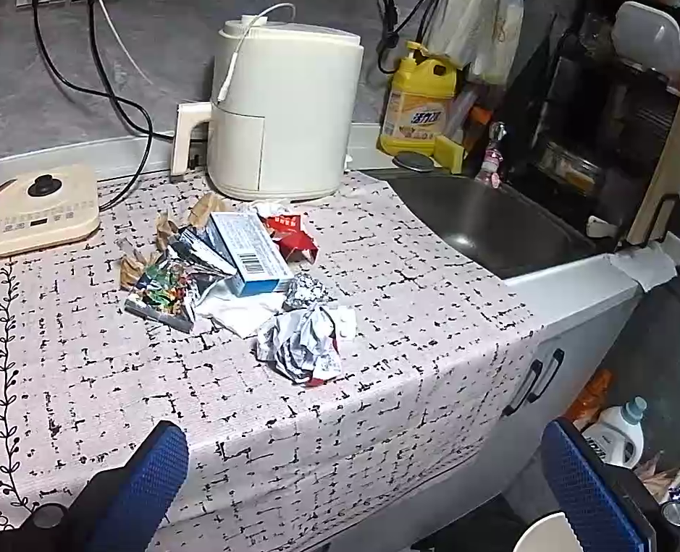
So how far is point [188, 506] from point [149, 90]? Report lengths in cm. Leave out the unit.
64.1

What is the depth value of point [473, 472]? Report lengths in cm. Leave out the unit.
81.8

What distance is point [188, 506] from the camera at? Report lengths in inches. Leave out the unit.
13.5

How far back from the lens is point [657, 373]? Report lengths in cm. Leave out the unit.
84.8

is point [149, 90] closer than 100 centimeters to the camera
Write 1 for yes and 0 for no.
1

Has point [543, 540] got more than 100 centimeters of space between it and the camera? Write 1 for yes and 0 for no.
0

